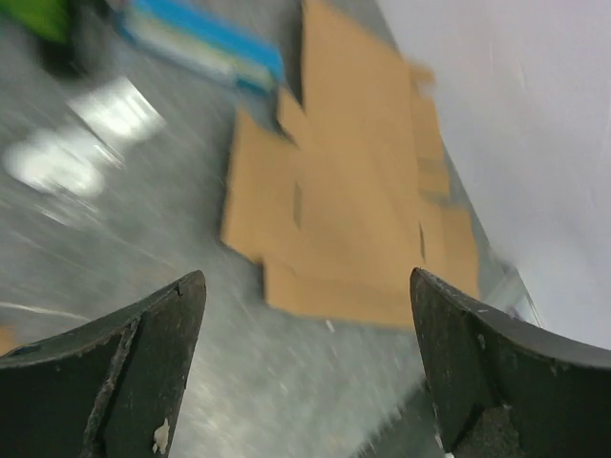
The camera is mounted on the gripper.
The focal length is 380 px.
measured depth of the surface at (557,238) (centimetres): 71.8
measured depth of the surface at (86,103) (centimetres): 38.3
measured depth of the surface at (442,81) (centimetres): 77.2
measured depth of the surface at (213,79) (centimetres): 47.8
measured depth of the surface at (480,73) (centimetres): 71.9
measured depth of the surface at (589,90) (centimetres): 61.3
